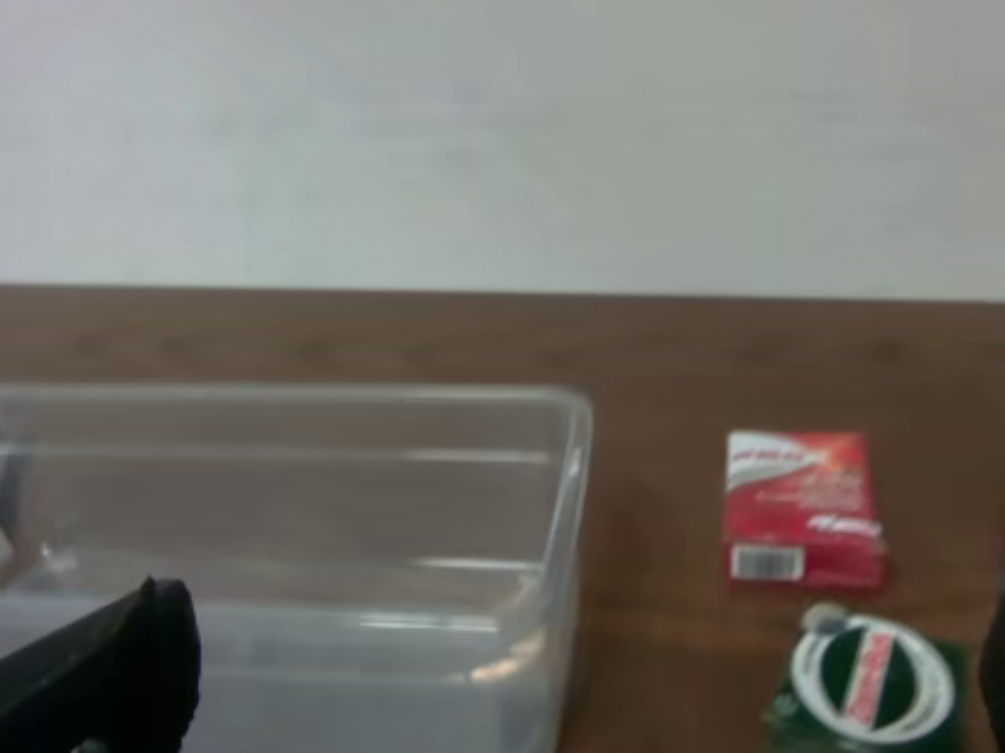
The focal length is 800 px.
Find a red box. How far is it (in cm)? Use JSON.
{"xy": [805, 533], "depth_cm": 34.8}
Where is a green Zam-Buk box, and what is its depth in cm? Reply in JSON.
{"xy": [866, 707], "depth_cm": 28.1}
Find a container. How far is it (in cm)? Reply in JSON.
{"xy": [359, 511], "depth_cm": 38.6}
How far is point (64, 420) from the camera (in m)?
0.377
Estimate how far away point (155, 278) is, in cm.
72.9
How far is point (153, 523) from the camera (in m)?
0.403
